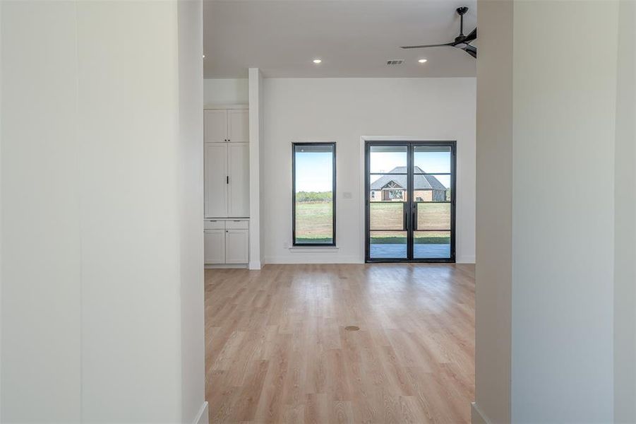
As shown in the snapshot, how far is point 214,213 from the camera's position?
6668mm

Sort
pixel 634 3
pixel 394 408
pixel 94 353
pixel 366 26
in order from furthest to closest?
pixel 366 26 → pixel 394 408 → pixel 94 353 → pixel 634 3

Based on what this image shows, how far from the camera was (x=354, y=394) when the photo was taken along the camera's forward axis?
2.24 m

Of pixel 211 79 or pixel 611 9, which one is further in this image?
pixel 211 79

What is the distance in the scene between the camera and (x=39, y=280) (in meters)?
1.55

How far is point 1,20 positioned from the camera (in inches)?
59.7

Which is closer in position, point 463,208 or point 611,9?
point 611,9

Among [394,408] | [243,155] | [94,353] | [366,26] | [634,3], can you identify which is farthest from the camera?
[243,155]

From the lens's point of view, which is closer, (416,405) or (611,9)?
(611,9)

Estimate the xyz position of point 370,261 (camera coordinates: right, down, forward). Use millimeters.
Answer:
(968, 910, 7016)

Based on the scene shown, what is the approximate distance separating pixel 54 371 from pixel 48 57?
1255mm

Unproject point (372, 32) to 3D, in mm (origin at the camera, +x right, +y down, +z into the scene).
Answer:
(699, -2310, 4934)

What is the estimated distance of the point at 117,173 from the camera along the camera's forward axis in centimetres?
152

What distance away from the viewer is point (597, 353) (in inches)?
53.2

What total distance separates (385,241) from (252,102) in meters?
3.38

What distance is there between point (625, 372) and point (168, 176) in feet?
5.83

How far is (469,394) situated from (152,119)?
2.21 m

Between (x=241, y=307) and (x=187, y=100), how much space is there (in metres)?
2.95

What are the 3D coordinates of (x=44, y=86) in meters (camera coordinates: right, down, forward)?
(-1.08, -0.50, 1.52)

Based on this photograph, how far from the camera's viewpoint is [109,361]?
154 cm

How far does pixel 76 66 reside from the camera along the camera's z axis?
1.51m

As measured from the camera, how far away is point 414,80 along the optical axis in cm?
694

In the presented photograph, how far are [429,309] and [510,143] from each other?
9.49ft
